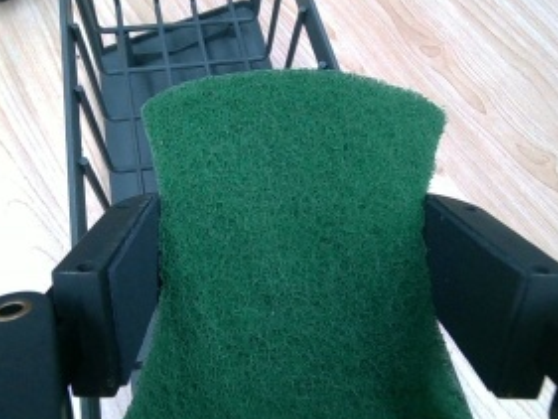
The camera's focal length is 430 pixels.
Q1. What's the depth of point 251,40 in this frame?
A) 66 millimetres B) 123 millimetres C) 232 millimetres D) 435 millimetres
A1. C) 232 millimetres

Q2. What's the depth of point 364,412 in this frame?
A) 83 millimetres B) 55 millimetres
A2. A) 83 millimetres

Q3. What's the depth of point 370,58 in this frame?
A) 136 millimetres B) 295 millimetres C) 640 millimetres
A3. B) 295 millimetres

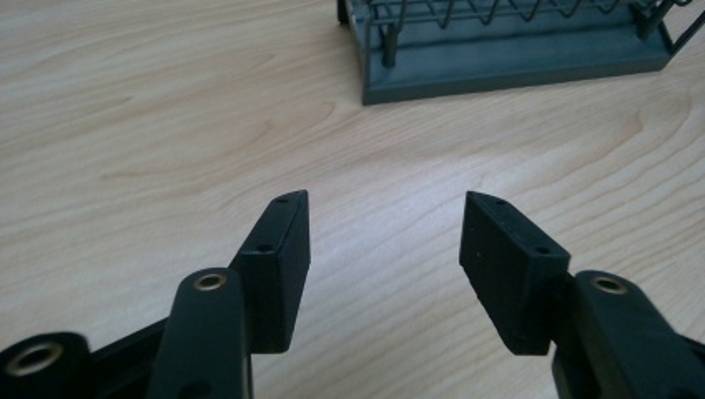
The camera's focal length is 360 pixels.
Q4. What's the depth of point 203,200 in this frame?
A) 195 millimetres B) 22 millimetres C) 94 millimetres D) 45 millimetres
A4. A) 195 millimetres

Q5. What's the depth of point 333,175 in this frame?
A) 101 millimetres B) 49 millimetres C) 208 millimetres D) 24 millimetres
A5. C) 208 millimetres

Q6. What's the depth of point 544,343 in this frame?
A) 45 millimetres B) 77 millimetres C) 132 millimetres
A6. B) 77 millimetres

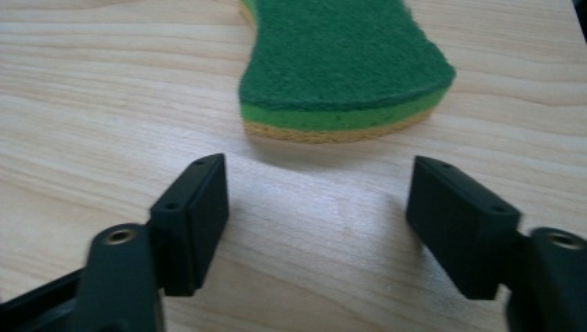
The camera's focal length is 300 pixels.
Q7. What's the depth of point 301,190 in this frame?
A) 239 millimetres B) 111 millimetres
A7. B) 111 millimetres

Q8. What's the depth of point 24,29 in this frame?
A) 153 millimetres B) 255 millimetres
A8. A) 153 millimetres

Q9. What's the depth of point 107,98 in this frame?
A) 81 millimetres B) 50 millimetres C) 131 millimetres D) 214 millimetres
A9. C) 131 millimetres

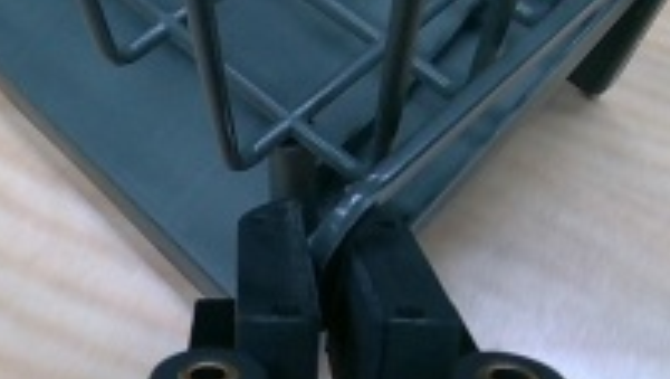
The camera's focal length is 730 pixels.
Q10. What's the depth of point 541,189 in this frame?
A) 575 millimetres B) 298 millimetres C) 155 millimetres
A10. C) 155 millimetres

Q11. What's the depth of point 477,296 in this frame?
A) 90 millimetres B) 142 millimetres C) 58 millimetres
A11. B) 142 millimetres

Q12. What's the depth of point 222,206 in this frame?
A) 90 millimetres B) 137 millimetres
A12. B) 137 millimetres

